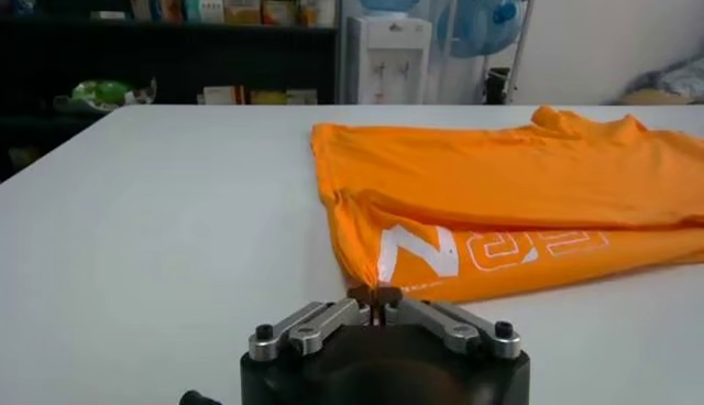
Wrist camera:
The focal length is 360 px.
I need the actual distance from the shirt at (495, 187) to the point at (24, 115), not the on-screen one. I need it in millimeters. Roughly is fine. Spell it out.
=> one thousand nine hundred twenty-four millimetres
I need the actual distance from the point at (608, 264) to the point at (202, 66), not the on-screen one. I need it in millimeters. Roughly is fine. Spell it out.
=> one thousand eight hundred eleven millimetres
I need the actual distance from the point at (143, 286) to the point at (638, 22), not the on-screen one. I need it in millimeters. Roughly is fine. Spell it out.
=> two thousand six hundred thirteen millimetres
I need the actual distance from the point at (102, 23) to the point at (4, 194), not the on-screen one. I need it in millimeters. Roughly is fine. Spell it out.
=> one thousand four hundred twenty-nine millimetres
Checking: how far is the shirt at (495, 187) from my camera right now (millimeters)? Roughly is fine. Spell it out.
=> three hundred fifty-six millimetres
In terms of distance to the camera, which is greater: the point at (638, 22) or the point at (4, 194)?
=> the point at (638, 22)
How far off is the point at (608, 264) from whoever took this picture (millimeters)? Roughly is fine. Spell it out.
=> two hundred fifty-four millimetres
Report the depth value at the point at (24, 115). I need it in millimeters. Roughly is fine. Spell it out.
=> one thousand four hundred eighty-nine millimetres
